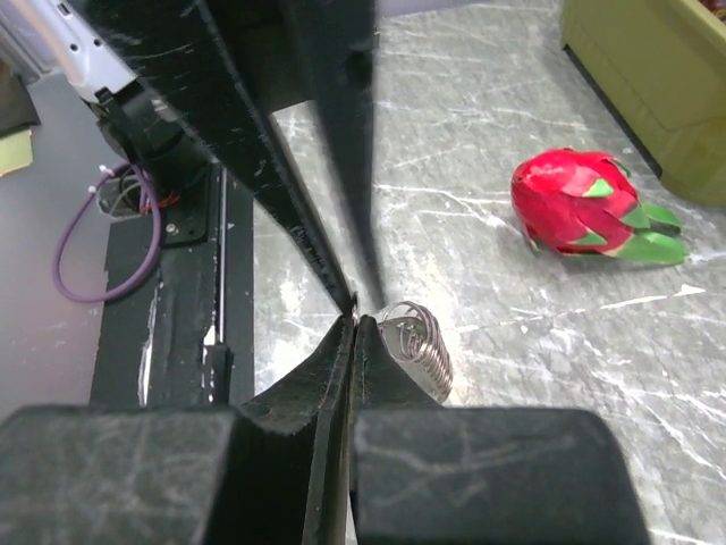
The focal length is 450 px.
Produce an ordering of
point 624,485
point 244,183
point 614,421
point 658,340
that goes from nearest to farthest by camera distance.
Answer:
point 624,485
point 244,183
point 614,421
point 658,340

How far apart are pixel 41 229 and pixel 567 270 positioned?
59.0 cm

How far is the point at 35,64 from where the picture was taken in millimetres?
658

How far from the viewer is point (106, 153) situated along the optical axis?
571 mm

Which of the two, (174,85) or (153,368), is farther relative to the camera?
(153,368)

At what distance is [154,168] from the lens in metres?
0.48

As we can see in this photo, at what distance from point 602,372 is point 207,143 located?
1.283 feet

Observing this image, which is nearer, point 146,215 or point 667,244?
point 667,244

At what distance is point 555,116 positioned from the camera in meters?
0.54

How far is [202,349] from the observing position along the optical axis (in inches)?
16.95

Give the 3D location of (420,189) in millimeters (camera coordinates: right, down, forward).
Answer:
(55, -91, 504)

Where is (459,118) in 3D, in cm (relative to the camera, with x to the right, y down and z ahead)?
(11.0, -18.7, 55.1)

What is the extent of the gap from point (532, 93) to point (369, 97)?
527 millimetres

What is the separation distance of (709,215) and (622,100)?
0.513 feet

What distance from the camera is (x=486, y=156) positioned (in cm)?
51.8

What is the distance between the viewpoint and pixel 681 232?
448mm

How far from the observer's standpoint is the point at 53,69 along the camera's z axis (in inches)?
26.32

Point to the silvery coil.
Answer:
(422, 342)
